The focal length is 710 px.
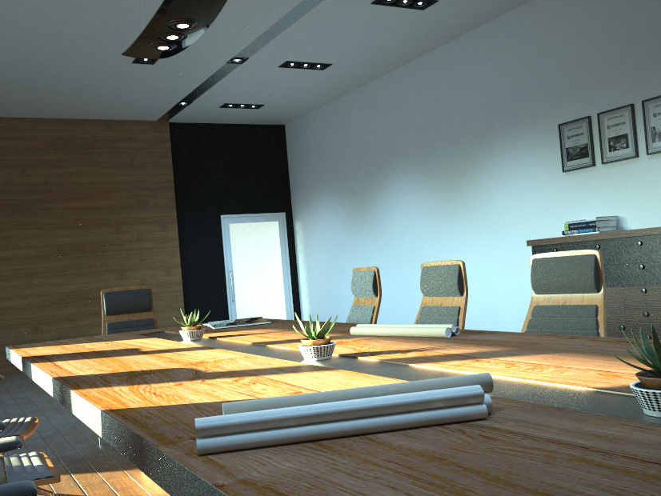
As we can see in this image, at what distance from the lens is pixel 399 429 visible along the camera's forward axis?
1452mm

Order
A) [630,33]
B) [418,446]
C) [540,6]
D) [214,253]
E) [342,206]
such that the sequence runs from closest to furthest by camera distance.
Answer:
[418,446] < [630,33] < [540,6] < [342,206] < [214,253]

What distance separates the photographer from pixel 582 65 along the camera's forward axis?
272 inches

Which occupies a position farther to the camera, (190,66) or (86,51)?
(190,66)

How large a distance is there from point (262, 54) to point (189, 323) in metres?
5.13

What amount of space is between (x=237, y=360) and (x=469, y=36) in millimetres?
6443

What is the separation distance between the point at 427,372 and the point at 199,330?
2091 millimetres

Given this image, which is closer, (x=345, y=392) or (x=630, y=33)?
(x=345, y=392)

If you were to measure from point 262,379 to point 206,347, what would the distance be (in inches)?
49.6

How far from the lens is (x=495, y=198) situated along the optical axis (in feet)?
26.4

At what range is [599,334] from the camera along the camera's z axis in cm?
329

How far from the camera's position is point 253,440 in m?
1.39

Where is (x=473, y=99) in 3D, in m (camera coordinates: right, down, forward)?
(1.65, -1.72, 8.27)

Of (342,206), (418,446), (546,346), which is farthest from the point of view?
(342,206)

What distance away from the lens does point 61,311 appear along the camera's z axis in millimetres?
10400

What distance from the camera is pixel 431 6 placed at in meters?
7.33

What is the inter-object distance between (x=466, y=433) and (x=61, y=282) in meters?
10.00

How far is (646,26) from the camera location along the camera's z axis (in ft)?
20.6

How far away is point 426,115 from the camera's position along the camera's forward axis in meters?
9.05

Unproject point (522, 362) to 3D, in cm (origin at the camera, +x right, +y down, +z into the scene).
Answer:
(60, 35, 222)

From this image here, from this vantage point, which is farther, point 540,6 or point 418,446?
point 540,6

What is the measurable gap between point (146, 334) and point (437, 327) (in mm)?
2447

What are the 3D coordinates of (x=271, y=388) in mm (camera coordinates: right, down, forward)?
(-175, 418, 2102)
